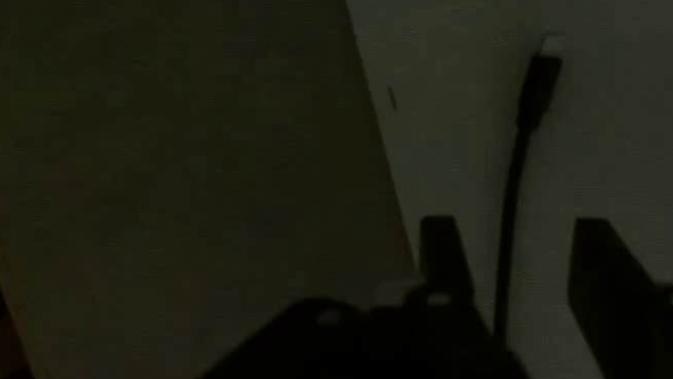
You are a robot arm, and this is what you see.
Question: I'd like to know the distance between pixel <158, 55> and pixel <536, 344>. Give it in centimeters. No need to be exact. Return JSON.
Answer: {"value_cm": 15}

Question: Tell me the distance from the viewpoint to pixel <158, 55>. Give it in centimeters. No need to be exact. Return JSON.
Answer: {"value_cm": 24}

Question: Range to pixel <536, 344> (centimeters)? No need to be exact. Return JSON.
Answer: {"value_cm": 22}

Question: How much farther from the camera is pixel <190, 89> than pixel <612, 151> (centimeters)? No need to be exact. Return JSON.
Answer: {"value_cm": 4}

